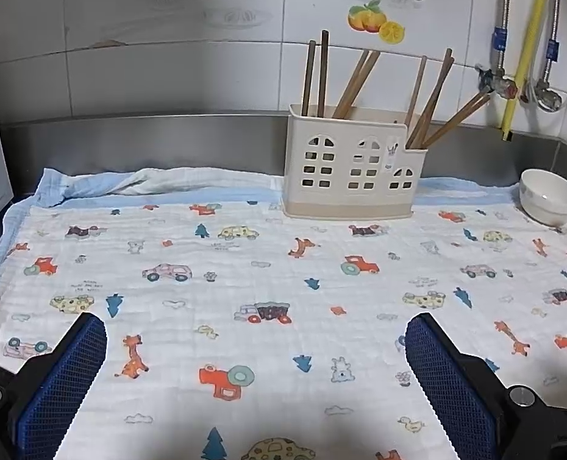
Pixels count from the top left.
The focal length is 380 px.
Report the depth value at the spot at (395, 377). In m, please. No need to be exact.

That's 0.30 metres.

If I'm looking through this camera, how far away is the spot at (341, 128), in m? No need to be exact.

It's 0.45 metres away.

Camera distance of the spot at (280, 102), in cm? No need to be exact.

56 centimetres.

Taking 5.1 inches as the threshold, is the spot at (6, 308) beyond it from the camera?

yes

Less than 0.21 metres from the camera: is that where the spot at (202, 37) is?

no

